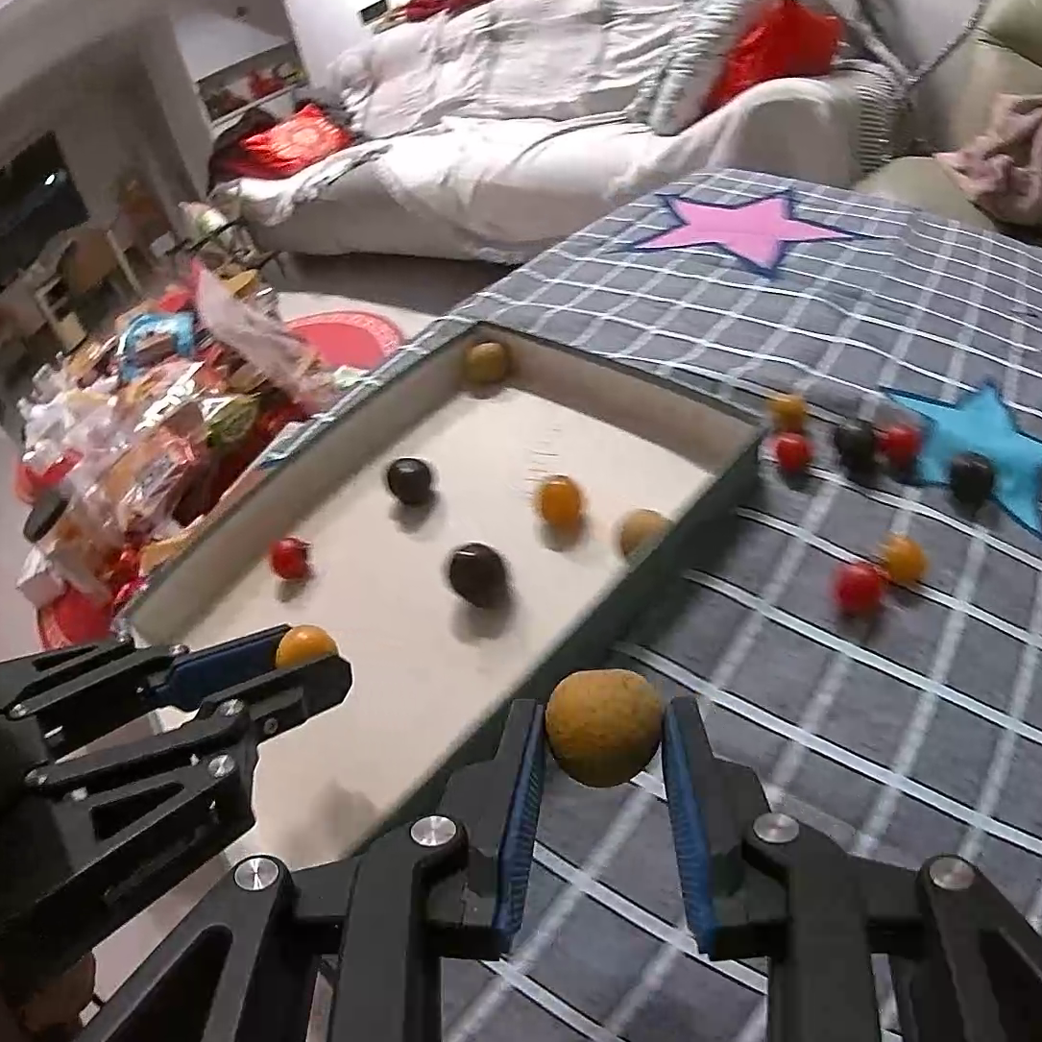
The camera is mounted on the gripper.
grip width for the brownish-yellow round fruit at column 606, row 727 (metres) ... 0.023
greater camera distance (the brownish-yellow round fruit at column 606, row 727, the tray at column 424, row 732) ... tray
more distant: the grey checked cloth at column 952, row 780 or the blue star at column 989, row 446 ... blue star
